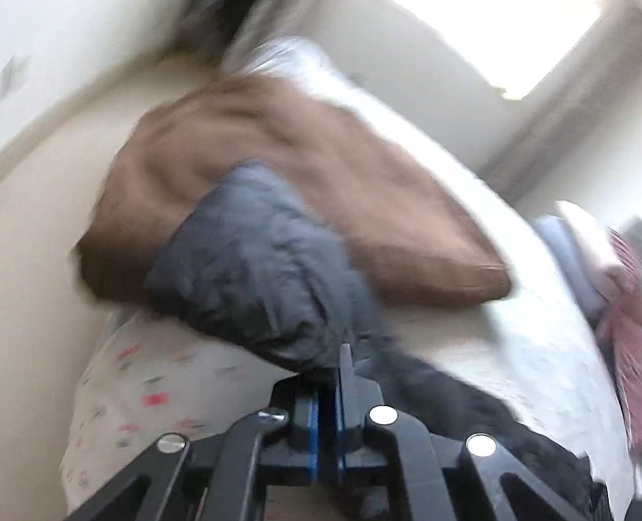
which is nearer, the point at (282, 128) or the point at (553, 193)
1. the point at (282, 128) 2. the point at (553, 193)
1.
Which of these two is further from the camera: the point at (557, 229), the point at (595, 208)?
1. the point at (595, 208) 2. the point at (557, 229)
1.
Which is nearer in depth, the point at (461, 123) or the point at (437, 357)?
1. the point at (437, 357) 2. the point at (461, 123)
1.
